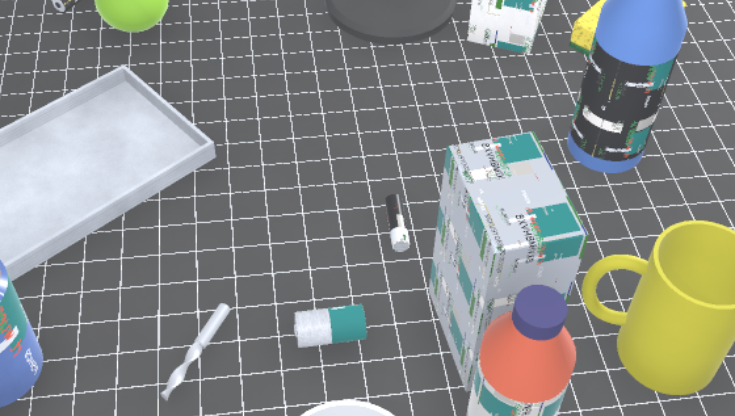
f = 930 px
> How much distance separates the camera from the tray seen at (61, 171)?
0.791 m
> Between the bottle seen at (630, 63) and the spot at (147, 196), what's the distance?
0.403 m
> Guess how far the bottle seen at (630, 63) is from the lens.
0.718 m
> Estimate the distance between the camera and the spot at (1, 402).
0.639 m
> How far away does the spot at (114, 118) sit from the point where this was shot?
0.834 m
